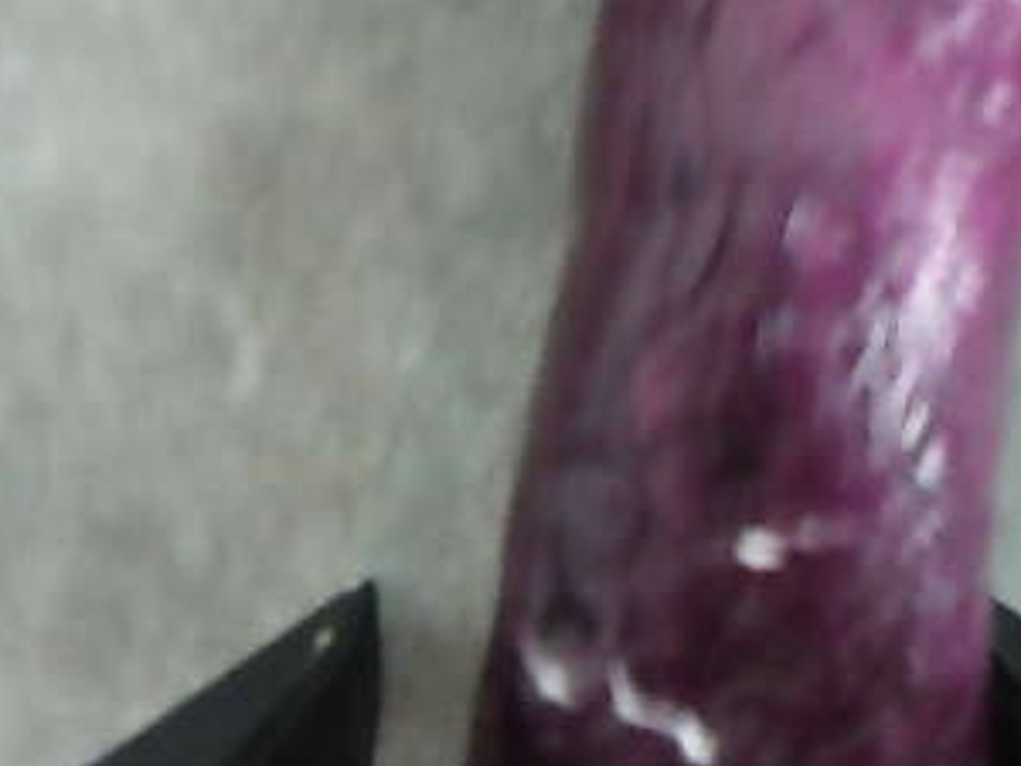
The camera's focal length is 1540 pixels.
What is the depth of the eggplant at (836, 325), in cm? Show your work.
True size ≈ 3.1 cm
Opposite edges: (560, 298), (1010, 342)
Size in the image = √((1010 - 560)² + (342 - 298)²) = 452 px
Depth = focal length × true size / size in the image = 1540 × 3.1 / 452 = 10.6 cm
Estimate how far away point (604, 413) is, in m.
0.102
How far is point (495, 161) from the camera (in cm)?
14.3
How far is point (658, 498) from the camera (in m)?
0.100
